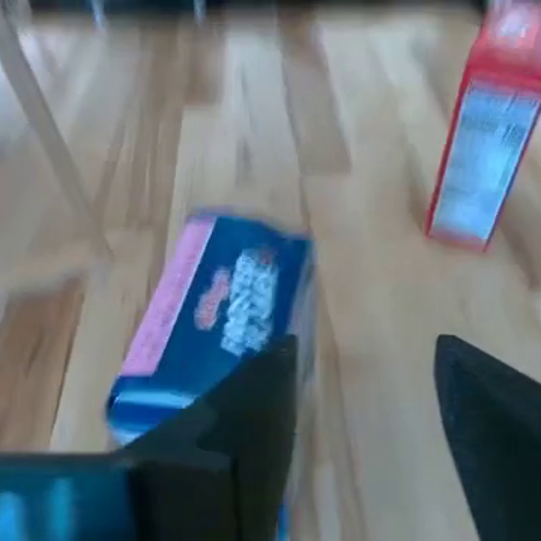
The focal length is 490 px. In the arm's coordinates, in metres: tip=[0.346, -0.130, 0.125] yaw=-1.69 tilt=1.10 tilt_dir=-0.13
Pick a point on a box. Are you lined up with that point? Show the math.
Box: at (214, 325)
Going straight down, the gripper lands at: (346, 531)
Gap right in the image ≈ -0.039 m
Gap up in the image ≈ 0.013 m
Image right, in the arm's axes = (cos(yaw), sin(yaw)) = (cos(-1.69), sin(-1.69)) = (-0.119, -0.993)
Image up, in the arm's axes = (-sin(yaw), cos(yaw)) = (0.993, -0.119)
Move = gap right × image right + gap up × image up = -0.039 × (-0.119, -0.993) + 0.013 × (0.993, -0.119) = (0.018, 0.037) m
New position = tip + move = (0.346, -0.130) + (0.018, 0.037) = (0.364, -0.093) m
Length of the move = √(0.018² + 0.037²) = 0.041 m
Lined up (within 0.02 m)? 0.041 ≥ 0.02, so no
